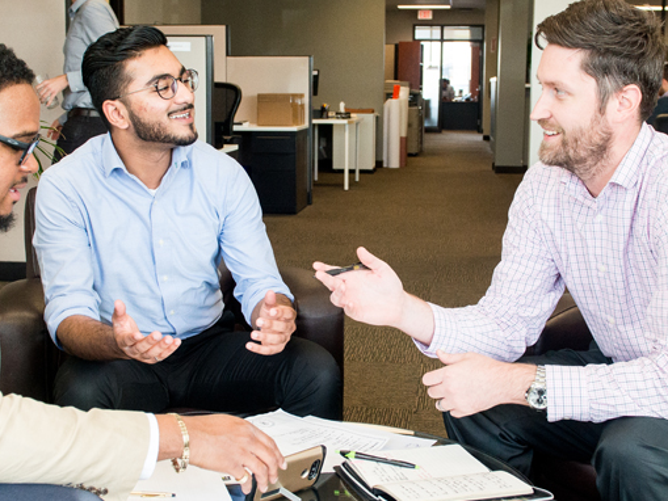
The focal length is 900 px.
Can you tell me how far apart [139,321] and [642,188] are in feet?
3.61

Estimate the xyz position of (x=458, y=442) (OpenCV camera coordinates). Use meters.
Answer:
(0.21, 0.33, 1.54)

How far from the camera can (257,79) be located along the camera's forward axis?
8002 mm

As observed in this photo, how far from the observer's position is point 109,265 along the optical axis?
200 centimetres

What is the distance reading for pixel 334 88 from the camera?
11335 mm

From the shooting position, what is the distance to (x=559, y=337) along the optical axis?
6.52ft

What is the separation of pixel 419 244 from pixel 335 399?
13.6 ft

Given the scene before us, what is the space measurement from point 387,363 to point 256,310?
1506mm

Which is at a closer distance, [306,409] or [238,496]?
[238,496]

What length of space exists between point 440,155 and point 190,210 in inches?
457

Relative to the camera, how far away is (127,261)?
2013 millimetres

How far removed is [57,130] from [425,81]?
660 inches

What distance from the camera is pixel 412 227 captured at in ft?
21.9

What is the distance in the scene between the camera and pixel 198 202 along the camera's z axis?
2.05 meters

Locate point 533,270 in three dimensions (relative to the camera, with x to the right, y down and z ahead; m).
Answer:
(0.40, 0.04, 1.83)

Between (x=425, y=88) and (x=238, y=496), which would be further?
(x=425, y=88)

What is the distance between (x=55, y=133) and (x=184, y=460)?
2.67m

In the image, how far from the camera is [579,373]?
1.49 metres

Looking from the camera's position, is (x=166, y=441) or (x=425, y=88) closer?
(x=166, y=441)

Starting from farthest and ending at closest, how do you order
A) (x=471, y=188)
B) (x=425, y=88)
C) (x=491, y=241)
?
1. (x=425, y=88)
2. (x=471, y=188)
3. (x=491, y=241)

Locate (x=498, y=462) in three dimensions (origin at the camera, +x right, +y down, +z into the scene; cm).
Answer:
(25, 33, 143)

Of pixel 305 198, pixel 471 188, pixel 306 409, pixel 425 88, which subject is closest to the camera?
pixel 306 409

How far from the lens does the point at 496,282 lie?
6.10 feet
